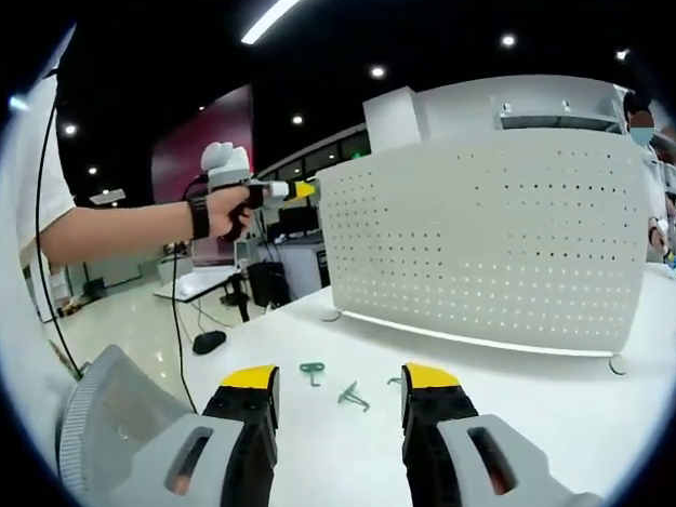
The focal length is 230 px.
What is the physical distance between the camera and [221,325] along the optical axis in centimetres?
224.5

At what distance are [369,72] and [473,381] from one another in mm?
3365

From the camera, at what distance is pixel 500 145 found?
25.6 cm

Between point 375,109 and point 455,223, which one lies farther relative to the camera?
point 375,109

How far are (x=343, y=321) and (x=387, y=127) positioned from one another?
271.5cm

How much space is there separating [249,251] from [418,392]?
491.9cm

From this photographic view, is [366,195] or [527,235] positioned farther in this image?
[366,195]

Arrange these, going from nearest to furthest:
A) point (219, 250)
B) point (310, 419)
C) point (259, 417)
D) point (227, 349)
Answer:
1. point (259, 417)
2. point (310, 419)
3. point (227, 349)
4. point (219, 250)

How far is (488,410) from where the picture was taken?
197mm

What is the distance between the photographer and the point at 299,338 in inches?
19.29

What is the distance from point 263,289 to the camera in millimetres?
2676

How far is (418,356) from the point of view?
0.36m

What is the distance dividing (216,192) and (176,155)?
68.3 centimetres

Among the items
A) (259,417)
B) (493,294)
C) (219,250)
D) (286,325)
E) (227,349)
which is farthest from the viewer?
(219,250)

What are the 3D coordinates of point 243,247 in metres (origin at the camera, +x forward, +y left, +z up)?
(4.668, 2.038, 0.150)

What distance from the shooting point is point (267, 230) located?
3012 mm

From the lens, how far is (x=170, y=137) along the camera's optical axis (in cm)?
67.6

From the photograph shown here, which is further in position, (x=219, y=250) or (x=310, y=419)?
(x=219, y=250)

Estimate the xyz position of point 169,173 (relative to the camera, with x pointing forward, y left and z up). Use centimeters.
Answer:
(70.3, 68.6, 33.2)

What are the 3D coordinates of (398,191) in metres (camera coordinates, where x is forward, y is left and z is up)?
(0.406, -0.113, 0.116)

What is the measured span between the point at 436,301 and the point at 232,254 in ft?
2.24

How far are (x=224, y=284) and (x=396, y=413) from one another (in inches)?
25.75

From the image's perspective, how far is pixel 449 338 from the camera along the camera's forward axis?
0.39 m
